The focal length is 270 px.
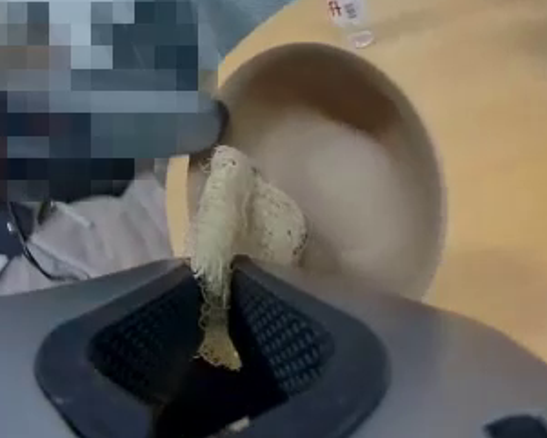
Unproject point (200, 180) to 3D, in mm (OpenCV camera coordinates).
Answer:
(-35, -17, 129)

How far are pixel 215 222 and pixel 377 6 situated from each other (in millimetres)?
584

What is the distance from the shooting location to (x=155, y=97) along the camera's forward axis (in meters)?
0.10

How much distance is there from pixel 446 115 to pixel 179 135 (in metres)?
0.30

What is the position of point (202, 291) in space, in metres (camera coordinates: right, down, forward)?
(-0.026, 0.029, 0.108)

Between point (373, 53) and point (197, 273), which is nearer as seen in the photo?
point (197, 273)

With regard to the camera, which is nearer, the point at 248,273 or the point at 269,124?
the point at 248,273

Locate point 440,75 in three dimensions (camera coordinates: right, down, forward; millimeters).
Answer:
(222, -164, 298)

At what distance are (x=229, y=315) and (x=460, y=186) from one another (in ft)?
0.76

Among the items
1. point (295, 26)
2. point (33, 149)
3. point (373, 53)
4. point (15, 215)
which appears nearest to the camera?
point (33, 149)

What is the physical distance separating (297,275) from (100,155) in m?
0.09

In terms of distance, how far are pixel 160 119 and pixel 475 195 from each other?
261mm

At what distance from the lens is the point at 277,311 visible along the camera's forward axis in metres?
0.09

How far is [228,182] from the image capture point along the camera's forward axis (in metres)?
0.12

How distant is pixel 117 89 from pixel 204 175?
5.7 cm

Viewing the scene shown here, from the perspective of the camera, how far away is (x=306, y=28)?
522 millimetres

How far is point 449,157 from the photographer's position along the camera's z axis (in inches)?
10.02

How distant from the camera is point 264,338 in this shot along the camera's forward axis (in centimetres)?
9.8

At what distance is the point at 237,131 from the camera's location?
0.14 m

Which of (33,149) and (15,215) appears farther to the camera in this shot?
(15,215)

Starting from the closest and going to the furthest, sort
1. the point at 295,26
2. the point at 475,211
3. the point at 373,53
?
the point at 475,211
the point at 373,53
the point at 295,26

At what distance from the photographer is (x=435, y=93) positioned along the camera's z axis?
293mm

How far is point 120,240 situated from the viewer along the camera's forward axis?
159.0 centimetres
